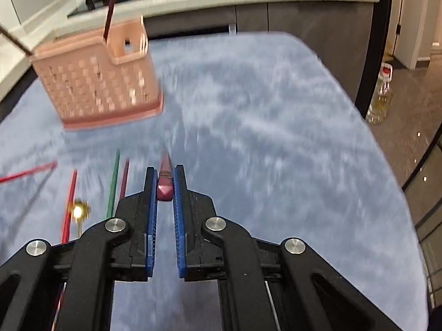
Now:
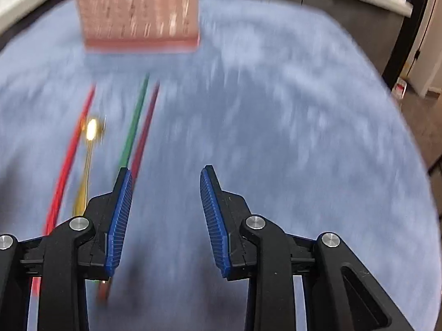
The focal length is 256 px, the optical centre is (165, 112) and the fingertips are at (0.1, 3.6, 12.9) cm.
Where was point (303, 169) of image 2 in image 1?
[259, 218]
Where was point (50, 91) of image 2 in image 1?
[41, 176]
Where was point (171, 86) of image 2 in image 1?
[139, 158]
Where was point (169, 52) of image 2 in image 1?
[136, 119]
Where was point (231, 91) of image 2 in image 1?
[191, 152]
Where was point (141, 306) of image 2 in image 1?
out of view
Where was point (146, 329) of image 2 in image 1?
out of view
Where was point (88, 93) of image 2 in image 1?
[71, 176]
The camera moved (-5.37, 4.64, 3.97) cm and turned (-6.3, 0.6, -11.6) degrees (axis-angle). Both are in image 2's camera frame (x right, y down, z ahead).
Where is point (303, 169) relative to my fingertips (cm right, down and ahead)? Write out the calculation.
Match in image 1: (259, 218)
Lens distortion: too large to triangulate
Depth by eye ~ 20.7 cm
Right of the camera ~ 12.7 cm
Down from the camera ~ 5.2 cm
From the fingertips = (right, down, depth) - fingertips = (12.7, 5.2, 20.7) - (0.1, 3.6, 12.9) = (12.6, 1.6, 7.8) cm
Is that point where the fingertips would close? no
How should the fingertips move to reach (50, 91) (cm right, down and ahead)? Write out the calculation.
Match in image 1: (41, 176)
Lens distortion: too large to triangulate
Depth by eye ~ 31.4 cm
Right of the camera ~ -15.2 cm
Down from the camera ~ -2.8 cm
From the fingertips = (right, down, depth) - fingertips = (-15.2, -2.8, 31.4) - (0.1, 3.6, 12.9) = (-15.3, -6.4, 18.5) cm
Is that point where the fingertips would close? no
